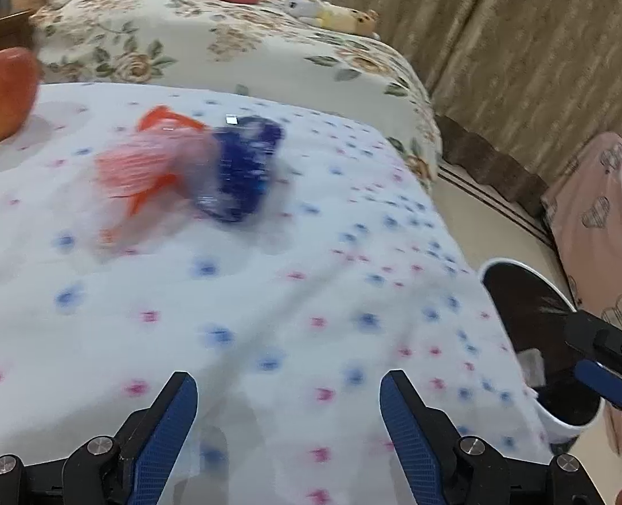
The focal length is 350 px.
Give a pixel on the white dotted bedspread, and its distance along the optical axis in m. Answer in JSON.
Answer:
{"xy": [188, 340], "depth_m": 0.145}

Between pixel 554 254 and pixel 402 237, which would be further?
pixel 554 254

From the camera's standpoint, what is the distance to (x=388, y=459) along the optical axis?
13.3 centimetres

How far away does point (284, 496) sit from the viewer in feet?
0.36

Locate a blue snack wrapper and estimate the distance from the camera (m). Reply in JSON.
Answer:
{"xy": [242, 171], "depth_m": 0.187}

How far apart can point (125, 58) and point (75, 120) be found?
33.02 inches

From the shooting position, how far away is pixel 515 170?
1873 mm

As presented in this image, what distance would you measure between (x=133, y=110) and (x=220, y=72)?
2.177 ft

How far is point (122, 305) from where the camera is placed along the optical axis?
0.474 feet

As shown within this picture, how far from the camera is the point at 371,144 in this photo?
372 millimetres

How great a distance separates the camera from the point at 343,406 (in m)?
0.15

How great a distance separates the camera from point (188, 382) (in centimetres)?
10.5

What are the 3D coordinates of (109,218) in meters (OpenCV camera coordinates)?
(-0.100, -0.019, 0.156)

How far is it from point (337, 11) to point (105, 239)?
4.357 feet

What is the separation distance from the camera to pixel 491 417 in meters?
0.17

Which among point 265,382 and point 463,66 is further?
point 463,66

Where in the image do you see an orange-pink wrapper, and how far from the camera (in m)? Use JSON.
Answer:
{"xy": [145, 171], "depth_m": 0.167}

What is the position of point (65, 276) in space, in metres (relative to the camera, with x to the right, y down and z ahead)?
(-0.120, 0.009, 0.143)

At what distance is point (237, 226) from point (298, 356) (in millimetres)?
89

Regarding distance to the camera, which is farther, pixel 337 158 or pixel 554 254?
pixel 554 254
